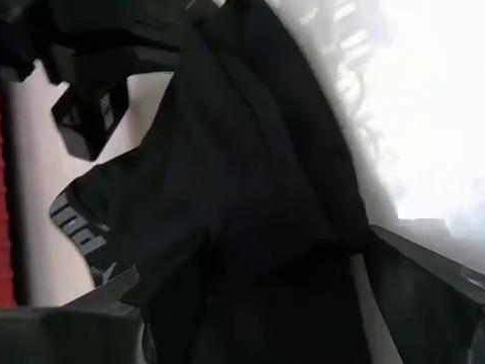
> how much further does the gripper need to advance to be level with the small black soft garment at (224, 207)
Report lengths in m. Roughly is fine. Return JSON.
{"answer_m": 0.04}
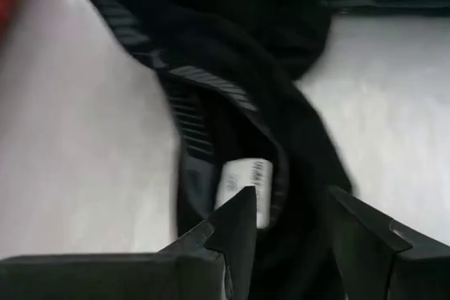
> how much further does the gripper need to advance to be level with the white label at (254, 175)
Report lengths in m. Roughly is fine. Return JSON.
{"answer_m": 0.09}
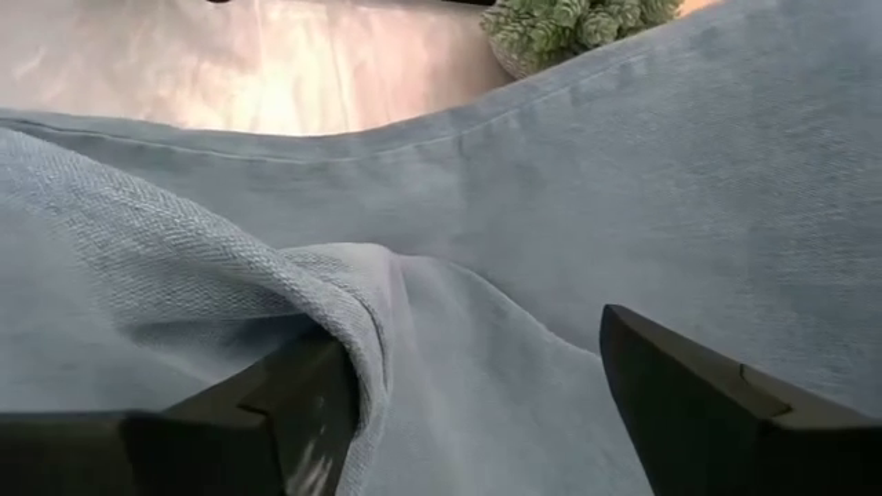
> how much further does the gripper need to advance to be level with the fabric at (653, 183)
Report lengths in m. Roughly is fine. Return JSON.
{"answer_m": 0.11}
